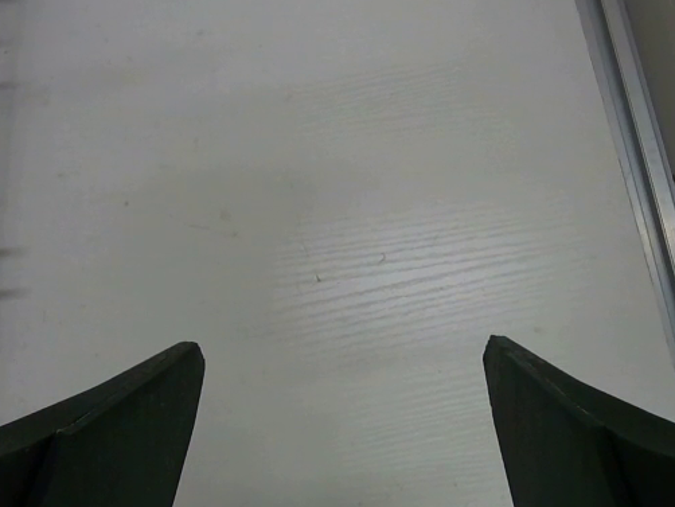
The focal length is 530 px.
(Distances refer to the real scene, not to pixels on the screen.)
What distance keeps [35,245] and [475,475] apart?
0.926 feet

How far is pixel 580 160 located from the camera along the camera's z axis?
29.7 cm

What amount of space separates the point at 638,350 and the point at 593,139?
0.394ft

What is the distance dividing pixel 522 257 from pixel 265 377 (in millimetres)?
155

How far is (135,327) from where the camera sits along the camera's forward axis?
0.993ft

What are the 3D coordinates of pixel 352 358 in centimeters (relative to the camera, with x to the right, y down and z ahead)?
(0.8, 5.7, 28.5)

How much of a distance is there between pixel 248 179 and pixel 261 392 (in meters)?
0.12

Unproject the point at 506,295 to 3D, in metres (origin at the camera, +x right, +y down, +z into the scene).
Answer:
(0.091, 0.023, 0.283)

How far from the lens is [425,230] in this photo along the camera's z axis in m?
0.30

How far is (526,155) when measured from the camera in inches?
11.84

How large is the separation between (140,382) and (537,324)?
224 millimetres

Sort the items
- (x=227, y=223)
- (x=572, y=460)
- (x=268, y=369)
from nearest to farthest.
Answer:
1. (x=572, y=460)
2. (x=268, y=369)
3. (x=227, y=223)

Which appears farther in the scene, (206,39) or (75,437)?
(206,39)

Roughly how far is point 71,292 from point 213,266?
3.33 inches

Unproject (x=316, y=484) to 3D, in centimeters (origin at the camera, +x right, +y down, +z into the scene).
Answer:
(-1.1, 12.1, 27.1)

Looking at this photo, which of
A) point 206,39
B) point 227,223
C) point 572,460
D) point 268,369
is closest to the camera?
point 572,460

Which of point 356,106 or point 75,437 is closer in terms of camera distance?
point 75,437

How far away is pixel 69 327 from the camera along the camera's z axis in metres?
0.31

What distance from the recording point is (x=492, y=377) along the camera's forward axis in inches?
5.46

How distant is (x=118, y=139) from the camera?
332mm

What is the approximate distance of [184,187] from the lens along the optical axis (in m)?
0.32

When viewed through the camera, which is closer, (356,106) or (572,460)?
(572,460)

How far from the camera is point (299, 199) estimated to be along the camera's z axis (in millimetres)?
310
